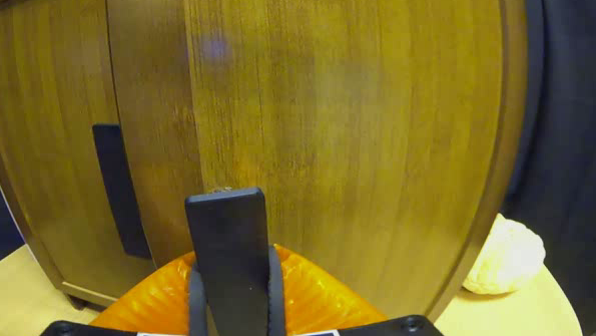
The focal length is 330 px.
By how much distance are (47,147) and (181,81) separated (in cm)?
24.6

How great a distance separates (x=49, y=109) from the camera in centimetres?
23.6

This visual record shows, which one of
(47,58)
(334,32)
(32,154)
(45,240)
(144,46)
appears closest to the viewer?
(144,46)

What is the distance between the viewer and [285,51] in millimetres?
141

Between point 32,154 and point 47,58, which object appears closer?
point 47,58

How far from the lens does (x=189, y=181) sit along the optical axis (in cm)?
14.8

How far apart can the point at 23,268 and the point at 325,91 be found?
0.815 m

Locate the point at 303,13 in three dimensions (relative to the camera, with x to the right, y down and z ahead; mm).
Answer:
(5, -81, 135)

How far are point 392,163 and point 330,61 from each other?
0.083m

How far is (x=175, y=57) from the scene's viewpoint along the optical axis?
0.392 feet

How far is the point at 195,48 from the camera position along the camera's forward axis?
125 millimetres

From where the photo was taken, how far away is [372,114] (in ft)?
0.567

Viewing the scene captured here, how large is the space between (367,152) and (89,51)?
0.769 ft

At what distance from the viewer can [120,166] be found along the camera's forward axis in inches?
8.61

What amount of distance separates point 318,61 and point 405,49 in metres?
0.054

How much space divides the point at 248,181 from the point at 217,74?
0.204ft

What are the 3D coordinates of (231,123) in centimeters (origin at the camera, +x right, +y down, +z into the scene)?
(-3.1, -2.3, 14.6)

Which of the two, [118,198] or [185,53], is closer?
[185,53]

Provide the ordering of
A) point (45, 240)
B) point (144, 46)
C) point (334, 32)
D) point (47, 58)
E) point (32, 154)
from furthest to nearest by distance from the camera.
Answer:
point (45, 240) → point (32, 154) → point (47, 58) → point (334, 32) → point (144, 46)

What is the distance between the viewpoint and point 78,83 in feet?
0.731

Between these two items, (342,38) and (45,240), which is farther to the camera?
(45,240)

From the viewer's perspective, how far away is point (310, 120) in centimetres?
16.1

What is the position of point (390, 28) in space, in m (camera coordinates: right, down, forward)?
(0.053, -0.080, 0.152)
